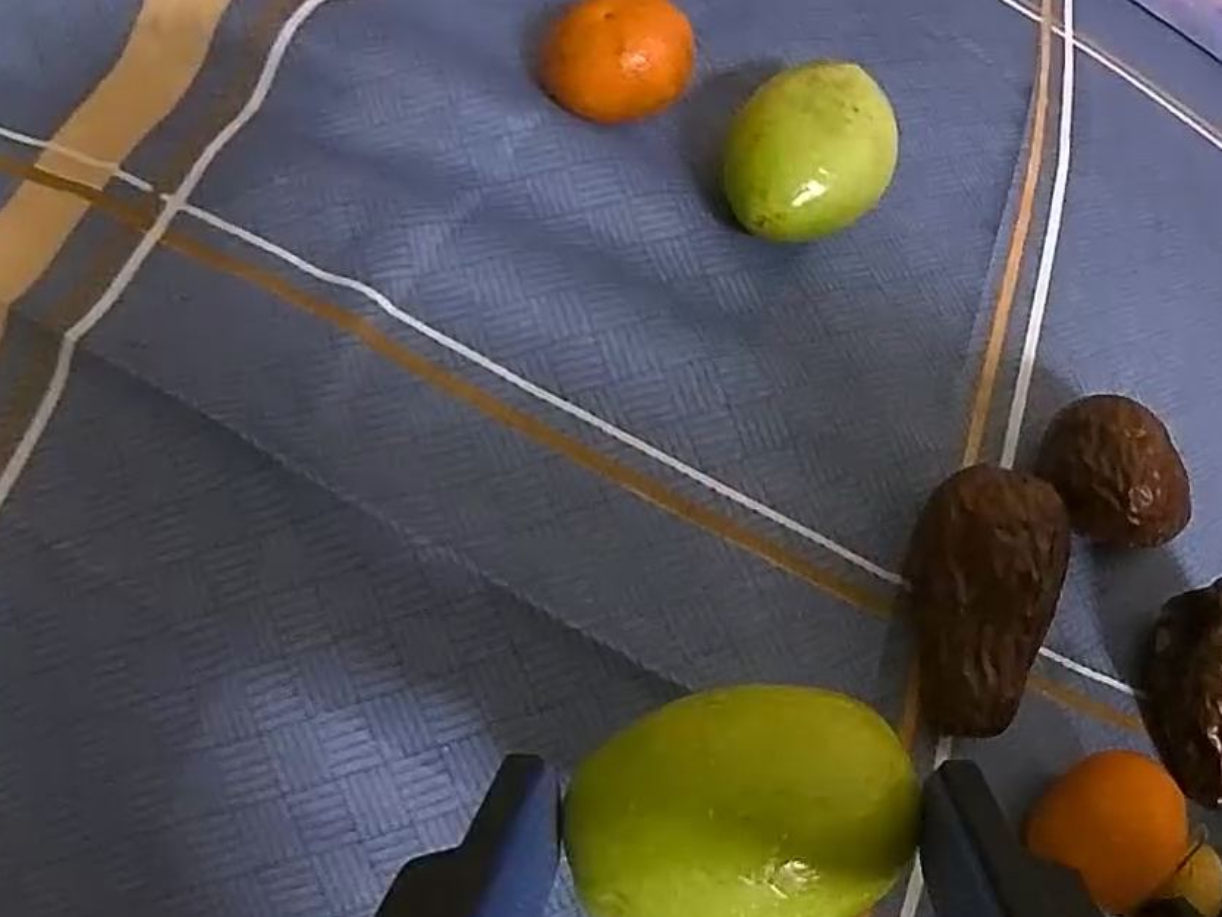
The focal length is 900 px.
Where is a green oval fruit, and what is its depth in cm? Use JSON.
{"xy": [743, 820], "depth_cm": 10.7}
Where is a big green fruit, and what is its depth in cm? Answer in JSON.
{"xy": [807, 157], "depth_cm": 18.1}
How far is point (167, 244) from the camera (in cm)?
15.7
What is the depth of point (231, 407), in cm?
15.4
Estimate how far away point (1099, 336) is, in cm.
22.5
